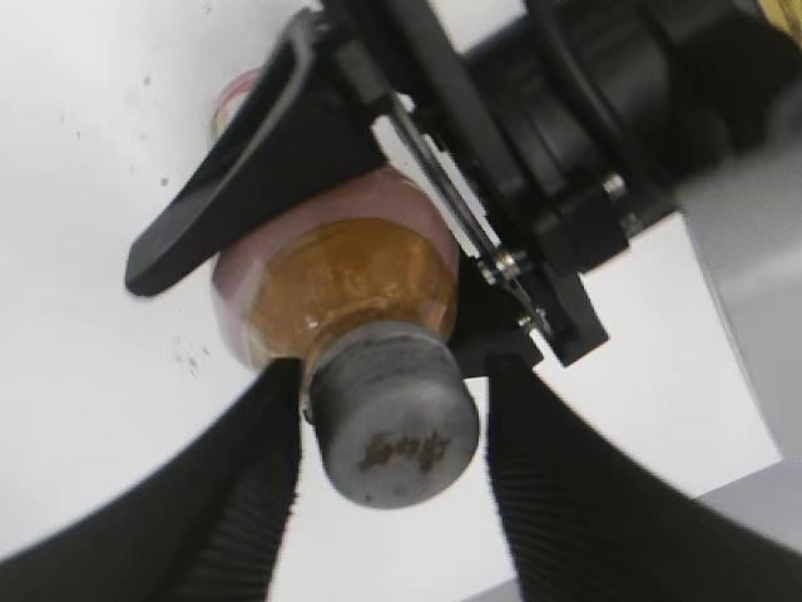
### The gripper tips — how far from the cap at <391, 420>? Spell it out.
Seventeen millimetres

